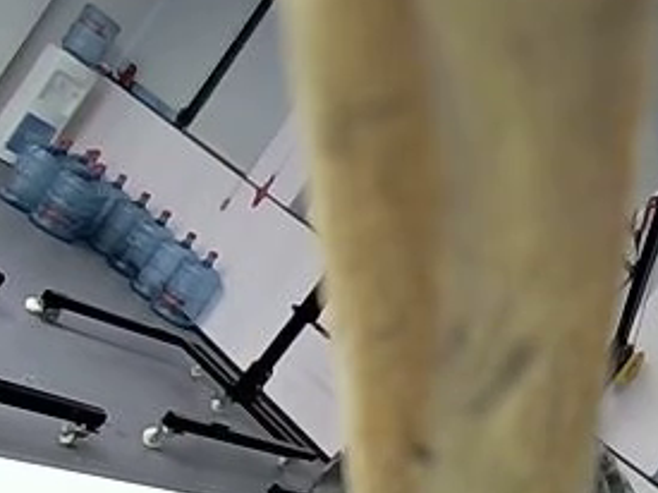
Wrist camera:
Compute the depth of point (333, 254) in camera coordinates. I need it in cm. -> 4.3
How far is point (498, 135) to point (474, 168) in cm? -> 0.2
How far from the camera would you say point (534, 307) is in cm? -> 4.1
